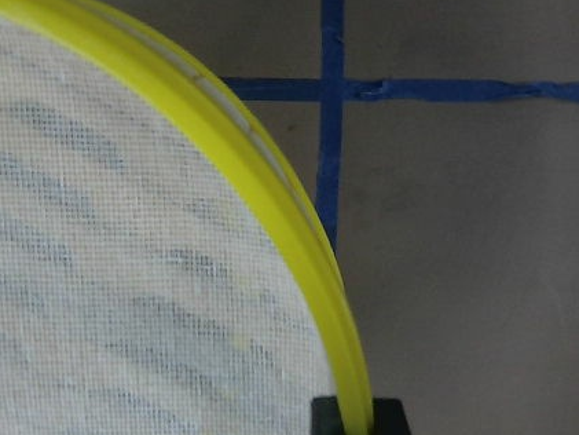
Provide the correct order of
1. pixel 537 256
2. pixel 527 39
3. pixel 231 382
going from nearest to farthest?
pixel 231 382, pixel 527 39, pixel 537 256

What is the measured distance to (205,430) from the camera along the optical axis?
6.81 inches

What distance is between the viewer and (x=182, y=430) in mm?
174

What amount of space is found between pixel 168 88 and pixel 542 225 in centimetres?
22.3

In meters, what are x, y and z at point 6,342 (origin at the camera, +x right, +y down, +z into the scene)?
(-0.075, 0.033, 0.172)

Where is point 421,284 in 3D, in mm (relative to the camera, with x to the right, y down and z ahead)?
(62, 31, 301)

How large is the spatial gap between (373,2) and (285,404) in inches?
7.20

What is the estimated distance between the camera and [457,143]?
0.29 m

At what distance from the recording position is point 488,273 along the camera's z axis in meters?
0.30

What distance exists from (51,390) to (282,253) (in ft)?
0.28

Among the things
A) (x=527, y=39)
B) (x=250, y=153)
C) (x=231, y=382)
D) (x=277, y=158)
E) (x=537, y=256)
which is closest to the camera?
(x=250, y=153)

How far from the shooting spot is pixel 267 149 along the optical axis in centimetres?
14.2

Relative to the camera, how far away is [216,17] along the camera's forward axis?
279 mm

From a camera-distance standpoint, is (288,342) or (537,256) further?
(537,256)

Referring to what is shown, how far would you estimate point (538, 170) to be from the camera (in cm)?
28.7

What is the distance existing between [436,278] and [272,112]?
10.9 cm

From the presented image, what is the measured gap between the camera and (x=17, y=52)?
0.15m

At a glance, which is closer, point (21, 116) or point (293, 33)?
point (21, 116)

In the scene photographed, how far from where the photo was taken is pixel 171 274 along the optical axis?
0.537 ft

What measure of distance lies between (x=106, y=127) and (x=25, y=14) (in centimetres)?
3.7

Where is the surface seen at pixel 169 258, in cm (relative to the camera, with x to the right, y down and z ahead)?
(-3.0, 1.0, 16.2)
